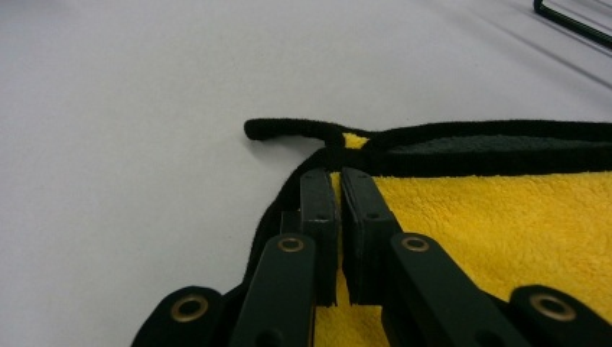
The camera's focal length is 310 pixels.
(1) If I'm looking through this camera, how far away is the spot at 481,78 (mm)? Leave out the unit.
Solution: 156
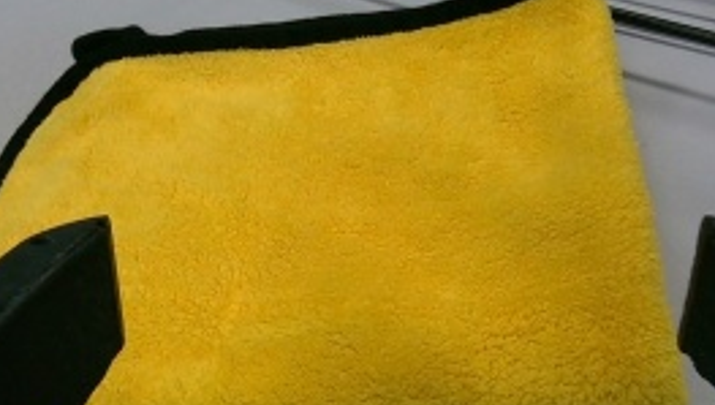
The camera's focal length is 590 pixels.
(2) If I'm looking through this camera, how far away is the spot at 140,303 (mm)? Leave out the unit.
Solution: 163
